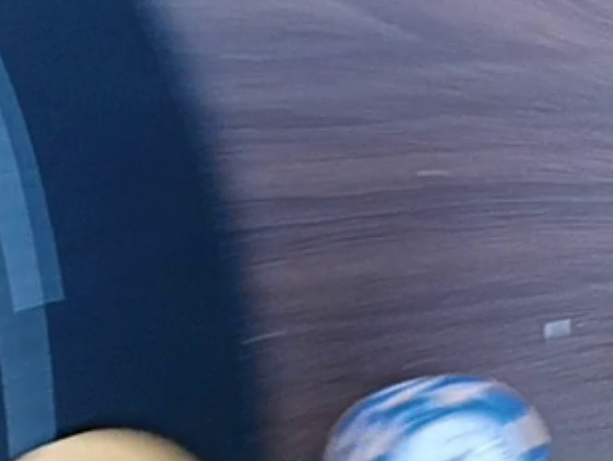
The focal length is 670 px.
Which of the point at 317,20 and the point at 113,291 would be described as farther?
the point at 317,20

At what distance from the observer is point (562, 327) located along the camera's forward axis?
0.519 ft

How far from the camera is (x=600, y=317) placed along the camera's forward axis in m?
0.160

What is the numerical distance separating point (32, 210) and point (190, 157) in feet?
0.126

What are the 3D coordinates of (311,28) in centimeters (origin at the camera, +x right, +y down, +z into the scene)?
(0.1, -5.1, 16.4)

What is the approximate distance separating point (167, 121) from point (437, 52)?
7.2 cm

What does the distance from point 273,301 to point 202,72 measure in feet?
0.186

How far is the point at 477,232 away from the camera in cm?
16.0

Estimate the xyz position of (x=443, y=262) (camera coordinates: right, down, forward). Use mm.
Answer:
(32, 8, 157)

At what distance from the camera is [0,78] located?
0.483ft

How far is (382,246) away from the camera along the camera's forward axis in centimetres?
15.6

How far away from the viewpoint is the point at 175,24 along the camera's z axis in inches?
6.19

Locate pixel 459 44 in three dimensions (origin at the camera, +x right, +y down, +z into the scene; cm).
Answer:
(4.1, -4.8, 16.9)

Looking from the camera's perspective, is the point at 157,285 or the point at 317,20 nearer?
the point at 157,285

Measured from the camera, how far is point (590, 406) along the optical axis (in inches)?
6.11

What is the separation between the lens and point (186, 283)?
0.145 meters

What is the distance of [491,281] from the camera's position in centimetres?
15.8

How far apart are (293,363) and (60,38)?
9.5 centimetres

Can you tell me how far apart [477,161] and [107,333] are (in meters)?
0.097

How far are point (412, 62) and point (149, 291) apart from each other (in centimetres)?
8.6
